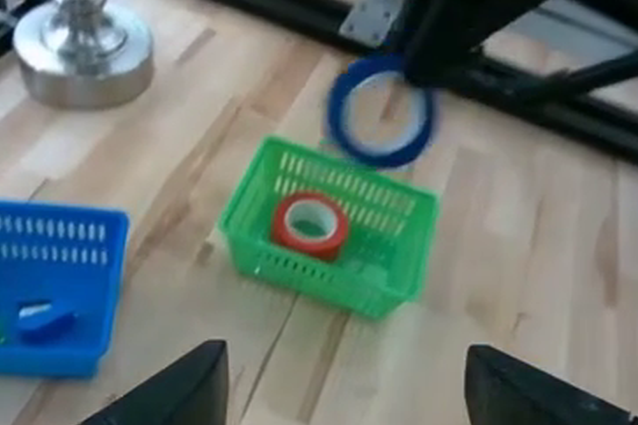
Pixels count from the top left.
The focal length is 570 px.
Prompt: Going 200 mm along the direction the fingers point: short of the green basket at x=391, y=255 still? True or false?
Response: True.

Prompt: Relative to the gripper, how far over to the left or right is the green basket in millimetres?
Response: Right 76 mm.

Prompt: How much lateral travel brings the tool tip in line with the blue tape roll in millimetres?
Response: Right 44 mm.

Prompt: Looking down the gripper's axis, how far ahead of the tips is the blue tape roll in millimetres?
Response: 239 mm.

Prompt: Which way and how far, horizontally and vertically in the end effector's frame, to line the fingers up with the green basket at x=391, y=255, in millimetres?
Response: Right 76 mm; down 115 mm.

